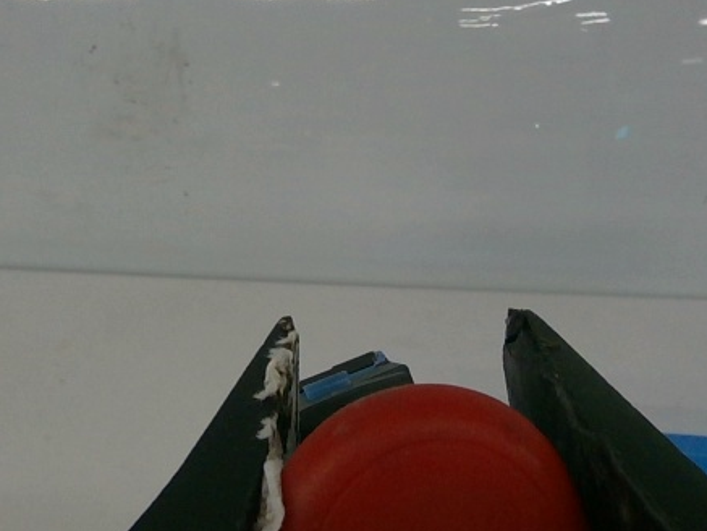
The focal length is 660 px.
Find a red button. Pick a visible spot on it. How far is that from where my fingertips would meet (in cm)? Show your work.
Where the fingertips would meet: pixel (408, 343), depth: about 10.0 cm
Red button: pixel (421, 475), depth: about 6.8 cm
Ahead = object depth - fingertip depth = 6.8 - 10.0 = -3.2 cm
Right of the fingertips: about -0.1 cm
Down from the fingertips: about 0.6 cm
Distance = sqrt(ahead^2 + right^2 + down^2) = sqrt((-3.2)^2 + (-0.1)^2 + 0.6^2) = 3.3 cm
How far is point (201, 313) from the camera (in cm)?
52.6
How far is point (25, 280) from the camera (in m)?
0.567
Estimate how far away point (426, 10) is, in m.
0.492
